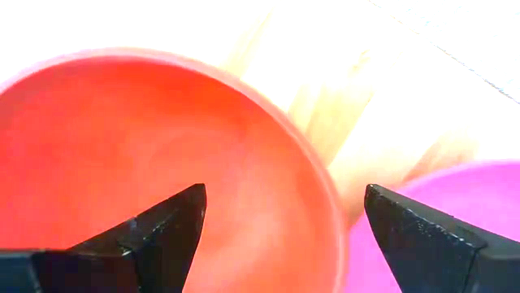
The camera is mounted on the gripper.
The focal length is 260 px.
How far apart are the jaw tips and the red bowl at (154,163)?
roughly 8.4 cm
